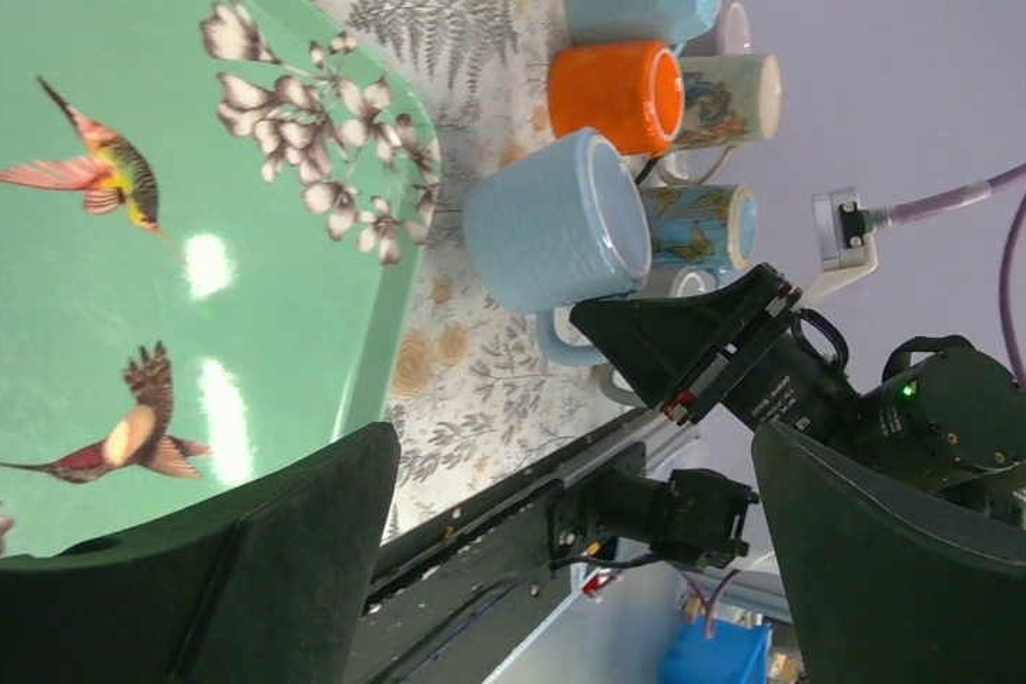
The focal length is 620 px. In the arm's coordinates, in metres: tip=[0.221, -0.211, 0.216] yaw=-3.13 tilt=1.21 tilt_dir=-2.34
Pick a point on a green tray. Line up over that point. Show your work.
Green tray: pixel (271, 317)
Where the gripper would land: (141, 359)
Error right in the picture ≈ 0.058 m
Error up in the picture ≈ 0.013 m
Picture right, in the arm's axes = (cos(yaw), sin(yaw)) = (cos(-3.13), sin(-3.13)) = (-1.000, -0.012)
Picture up, in the arm's axes = (-sin(yaw), cos(yaw)) = (0.012, -1.000)
Move = error right · picture right + error up · picture up = 0.058 · (-1.000, -0.012) + 0.013 · (0.012, -1.000) = (-0.058, -0.014) m
Target = tip + move = (0.221, -0.211) + (-0.058, -0.014) = (0.163, -0.225) m
Length of the move = √((-0.058)² + (-0.014)²) = 0.060 m
Lined up to begin with (within 0.02 m)? 0.060 ≥ 0.02, so no
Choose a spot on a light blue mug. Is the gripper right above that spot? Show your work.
Light blue mug: pixel (556, 235)
Where the gripper would land: (141, 359)
Error right in the picture ≈ 0.173 m
Error up in the picture ≈ 0.054 m
Picture right, in the arm's axes = (cos(yaw), sin(yaw)) = (cos(-3.13), sin(-3.13)) = (-1.000, -0.012)
Picture up, in the arm's axes = (-sin(yaw), cos(yaw)) = (0.012, -1.000)
Move = error right · picture right + error up · picture up = 0.173 · (-1.000, -0.012) + 0.054 · (0.012, -1.000) = (-0.172, -0.056) m
Target = tip + move = (0.221, -0.211) + (-0.172, -0.056) = (0.049, -0.267) m
Length of the move = √((-0.172)² + (-0.056)²) = 0.181 m
Lined up (within 0.02 m)? 0.181 ≥ 0.02, so no
